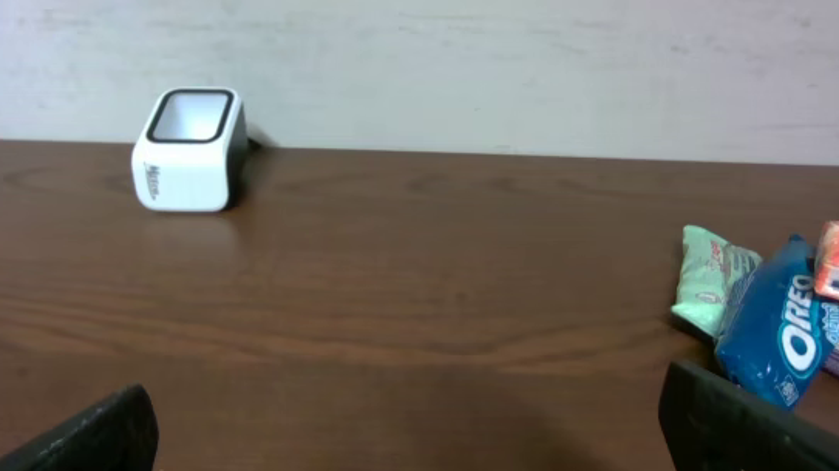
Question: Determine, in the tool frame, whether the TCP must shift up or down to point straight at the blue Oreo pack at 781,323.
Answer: down

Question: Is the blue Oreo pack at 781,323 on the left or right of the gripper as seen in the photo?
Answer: right

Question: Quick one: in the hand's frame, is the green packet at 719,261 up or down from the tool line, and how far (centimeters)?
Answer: down: 10.0 centimeters

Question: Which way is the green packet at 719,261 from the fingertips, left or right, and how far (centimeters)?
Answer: right: 24.0 centimeters

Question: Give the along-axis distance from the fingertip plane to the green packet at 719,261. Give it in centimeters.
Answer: 25.9 centimeters

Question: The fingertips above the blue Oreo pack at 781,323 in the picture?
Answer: no

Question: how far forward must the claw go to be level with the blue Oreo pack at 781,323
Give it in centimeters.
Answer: 17.8 centimeters

